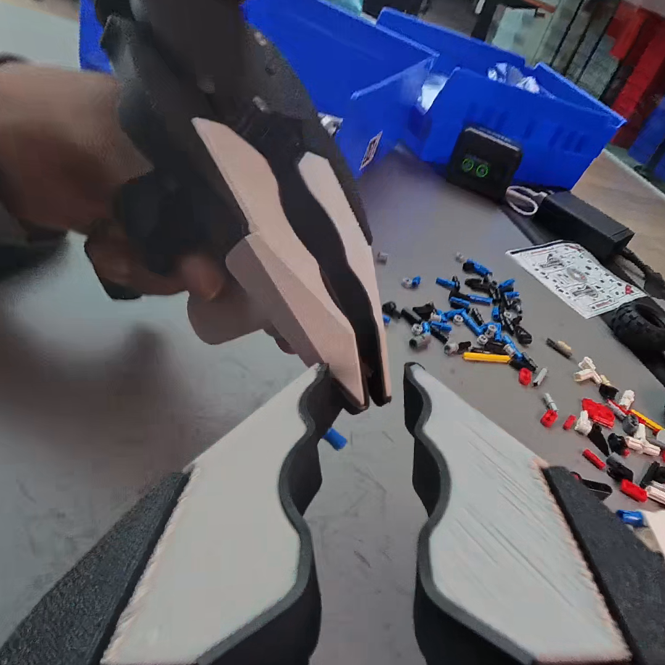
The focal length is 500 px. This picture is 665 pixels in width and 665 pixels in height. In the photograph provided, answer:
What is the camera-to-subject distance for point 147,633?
62 mm

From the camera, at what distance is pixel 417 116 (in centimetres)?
61.7

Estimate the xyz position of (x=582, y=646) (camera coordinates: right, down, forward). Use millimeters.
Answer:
(32, 41, 56)

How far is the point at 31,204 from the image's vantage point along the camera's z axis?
22.4 centimetres

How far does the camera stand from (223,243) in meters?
0.164

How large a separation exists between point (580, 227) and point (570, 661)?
60.1cm

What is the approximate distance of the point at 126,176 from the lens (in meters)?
0.187

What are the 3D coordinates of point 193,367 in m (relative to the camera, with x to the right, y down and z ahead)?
(-0.074, 0.023, 0.276)

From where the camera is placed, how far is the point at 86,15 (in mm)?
422

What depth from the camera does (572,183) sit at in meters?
0.733

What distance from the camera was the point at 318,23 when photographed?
627mm

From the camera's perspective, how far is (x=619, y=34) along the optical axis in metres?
4.695

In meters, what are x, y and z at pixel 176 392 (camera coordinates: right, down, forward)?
(-0.078, 0.033, 0.259)
